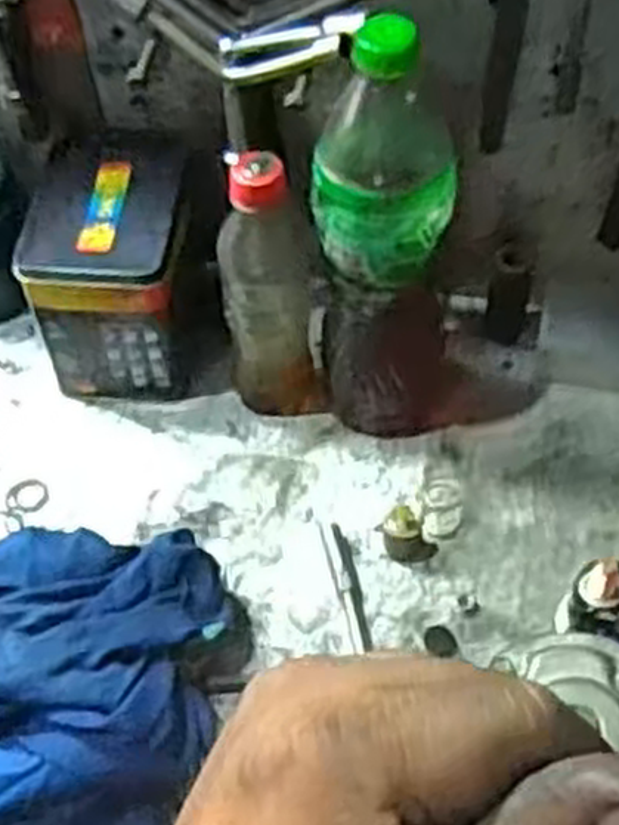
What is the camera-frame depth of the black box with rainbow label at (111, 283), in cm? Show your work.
Edges: (101, 139), (99, 399)
Physical size parallel to the image plane: about 17.5 cm
Size in the image = sqrt((101 - 99)^2 + (399 - 139)^2) = 260 px
Focal length: about 1140 px
Distance from the camera = focal length * physical size / size in the image = 1140 * 17.5 / 260 = 76.7 cm
